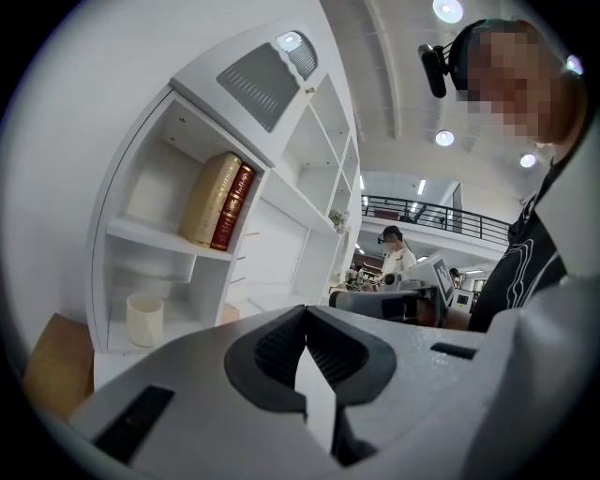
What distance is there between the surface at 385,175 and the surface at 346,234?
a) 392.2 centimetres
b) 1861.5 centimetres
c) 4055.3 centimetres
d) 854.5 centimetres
a) 392.2 centimetres

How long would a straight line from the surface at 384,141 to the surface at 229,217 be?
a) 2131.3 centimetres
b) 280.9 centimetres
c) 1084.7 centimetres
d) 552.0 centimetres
d) 552.0 centimetres

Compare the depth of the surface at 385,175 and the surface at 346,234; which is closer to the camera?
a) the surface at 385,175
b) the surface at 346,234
b) the surface at 346,234

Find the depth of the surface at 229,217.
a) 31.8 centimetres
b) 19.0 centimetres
a) 31.8 centimetres

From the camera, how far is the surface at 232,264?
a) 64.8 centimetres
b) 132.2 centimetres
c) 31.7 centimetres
c) 31.7 centimetres

